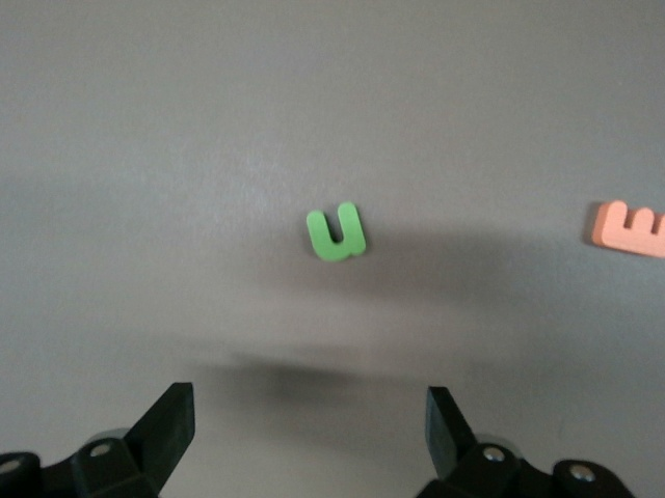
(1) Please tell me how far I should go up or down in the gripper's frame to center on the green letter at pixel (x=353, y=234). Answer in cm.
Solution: 6.9 cm up
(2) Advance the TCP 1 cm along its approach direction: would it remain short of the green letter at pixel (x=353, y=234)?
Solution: yes
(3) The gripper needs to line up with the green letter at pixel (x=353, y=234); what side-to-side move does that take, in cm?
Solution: 1.8 cm to the right
